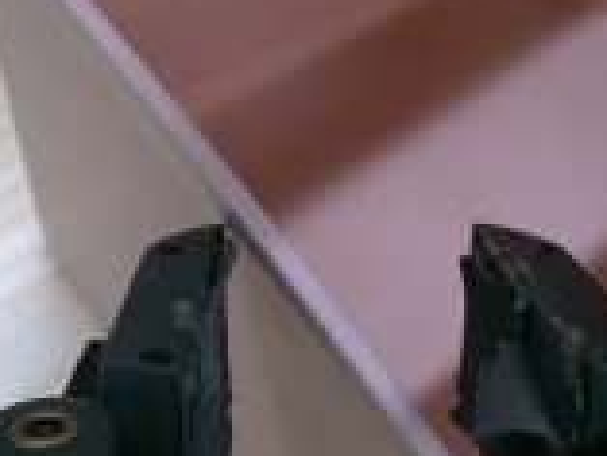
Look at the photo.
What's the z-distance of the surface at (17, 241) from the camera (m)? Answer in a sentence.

Along the camera's viewing axis, the surface at (17, 241) is 0.227 metres out.

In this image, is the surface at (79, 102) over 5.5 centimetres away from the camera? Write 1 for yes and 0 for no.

1

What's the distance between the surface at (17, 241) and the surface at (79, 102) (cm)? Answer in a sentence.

The vector from the surface at (17, 241) to the surface at (79, 102) has a length of 11.0 centimetres.

